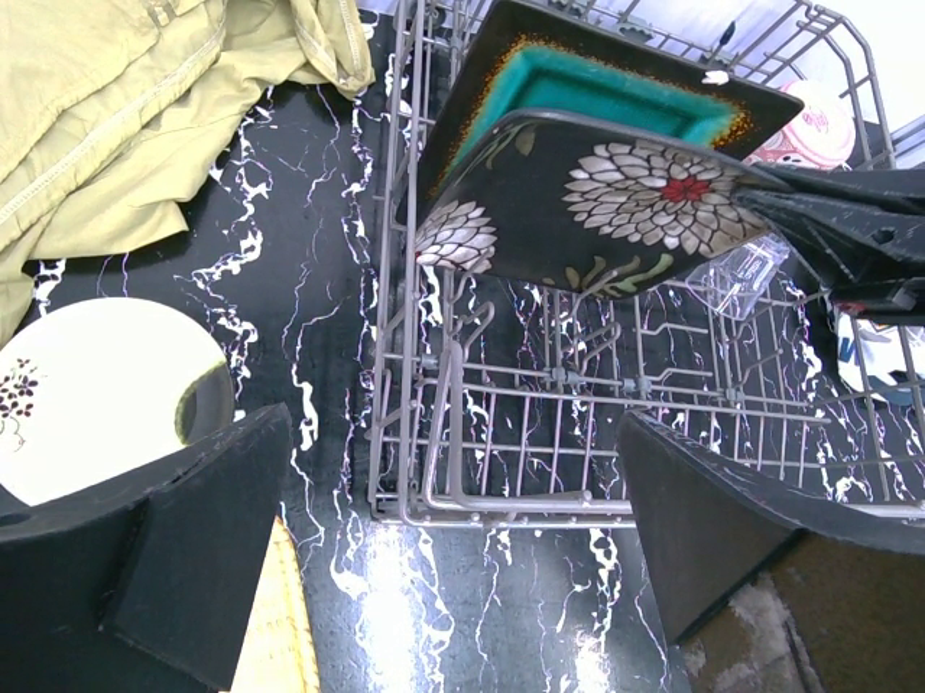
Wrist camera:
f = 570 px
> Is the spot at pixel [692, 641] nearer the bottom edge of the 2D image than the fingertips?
Yes.
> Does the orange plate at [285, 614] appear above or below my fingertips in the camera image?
The orange plate at [285, 614] appears below the fingertips in the camera image.
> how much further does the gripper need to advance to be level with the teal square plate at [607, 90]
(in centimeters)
25 cm from the fingertips.
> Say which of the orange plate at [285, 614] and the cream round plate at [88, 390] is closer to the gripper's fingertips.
It's the orange plate that's closer.
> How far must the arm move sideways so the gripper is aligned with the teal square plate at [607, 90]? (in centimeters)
It comes to 9 cm to the right.
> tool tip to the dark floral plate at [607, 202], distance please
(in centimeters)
I'd put it at 23 cm.
